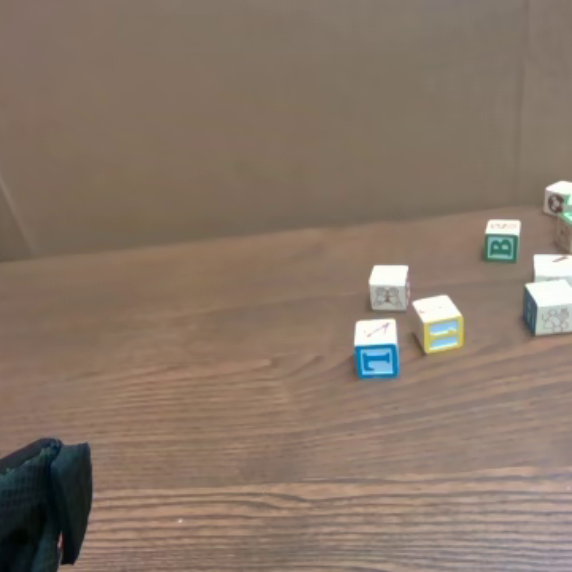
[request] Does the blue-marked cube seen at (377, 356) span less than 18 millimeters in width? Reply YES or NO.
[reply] NO
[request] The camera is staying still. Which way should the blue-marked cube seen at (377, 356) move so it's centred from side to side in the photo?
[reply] left
